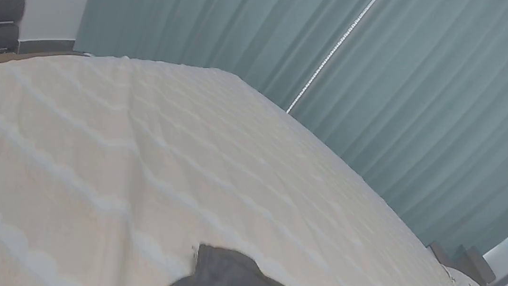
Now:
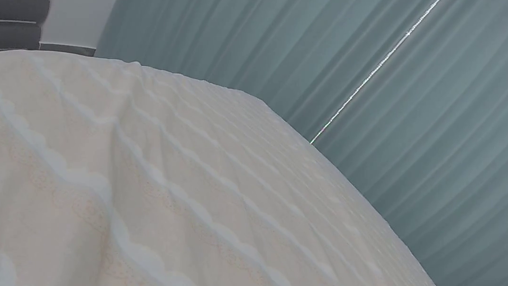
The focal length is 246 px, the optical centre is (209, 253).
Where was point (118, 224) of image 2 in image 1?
[144, 168]
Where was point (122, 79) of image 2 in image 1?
[120, 74]
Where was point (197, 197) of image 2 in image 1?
[189, 154]
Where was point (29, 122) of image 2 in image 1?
[69, 113]
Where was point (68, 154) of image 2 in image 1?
[103, 132]
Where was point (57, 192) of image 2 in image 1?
[105, 153]
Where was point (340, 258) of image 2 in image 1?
[301, 195]
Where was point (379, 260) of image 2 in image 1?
[344, 202]
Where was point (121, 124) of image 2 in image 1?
[130, 110]
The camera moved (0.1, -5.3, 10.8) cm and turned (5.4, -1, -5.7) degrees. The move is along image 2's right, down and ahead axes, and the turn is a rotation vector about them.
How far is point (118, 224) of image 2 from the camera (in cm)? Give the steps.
Match in image 1: (144, 168)
Lens distortion: small
With the camera's turn undone = (144, 168) rotated by (-5.4, 1, 5.7) degrees = (158, 188)
Shift in x = 158 - 118 = 40 px
Pixels from centre = 158 - 209 = -51 px
Depth = (focal length * move right - pixels from centre * move ahead) / shift = (246 * 0.1 - (-51) * 10.8) / 40 = (24.6 - (-550.8)) / 40 = 575.4 / 40 = 14.4 cm
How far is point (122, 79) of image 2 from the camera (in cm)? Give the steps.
Match in image 1: (120, 74)
Lens distortion: too large to triangulate
Depth by eye: about 30.2 cm
